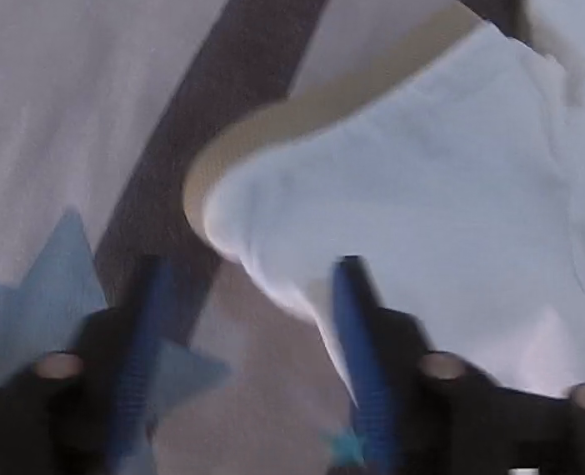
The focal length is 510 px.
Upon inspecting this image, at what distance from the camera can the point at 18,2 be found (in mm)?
170

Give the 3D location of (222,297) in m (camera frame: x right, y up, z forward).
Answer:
(-0.024, -0.021, 0.174)

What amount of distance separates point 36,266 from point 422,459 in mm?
137

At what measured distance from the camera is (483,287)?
17.7 cm

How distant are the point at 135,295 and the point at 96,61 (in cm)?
11.5

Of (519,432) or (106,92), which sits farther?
(106,92)

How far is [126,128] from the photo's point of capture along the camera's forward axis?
0.575 ft

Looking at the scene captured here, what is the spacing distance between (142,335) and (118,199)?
87mm

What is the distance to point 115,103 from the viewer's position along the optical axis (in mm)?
176

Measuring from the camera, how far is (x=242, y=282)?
0.177m

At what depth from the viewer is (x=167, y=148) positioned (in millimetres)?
178

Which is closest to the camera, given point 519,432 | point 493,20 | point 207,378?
point 519,432

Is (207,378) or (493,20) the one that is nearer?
(207,378)

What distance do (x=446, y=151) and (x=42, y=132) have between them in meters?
0.151

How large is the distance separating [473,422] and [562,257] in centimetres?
14.7

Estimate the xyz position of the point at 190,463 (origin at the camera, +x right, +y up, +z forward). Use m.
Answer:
(-0.032, -0.077, 0.158)

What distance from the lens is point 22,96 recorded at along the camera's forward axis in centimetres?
16.5

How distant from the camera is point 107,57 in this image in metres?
0.178

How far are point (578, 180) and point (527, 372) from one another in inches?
3.67

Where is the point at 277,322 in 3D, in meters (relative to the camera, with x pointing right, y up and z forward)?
(-0.005, -0.030, 0.177)

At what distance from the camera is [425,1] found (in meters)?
0.226

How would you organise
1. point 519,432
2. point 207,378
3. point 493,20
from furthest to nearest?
point 493,20 > point 207,378 > point 519,432

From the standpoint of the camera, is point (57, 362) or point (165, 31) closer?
point (57, 362)
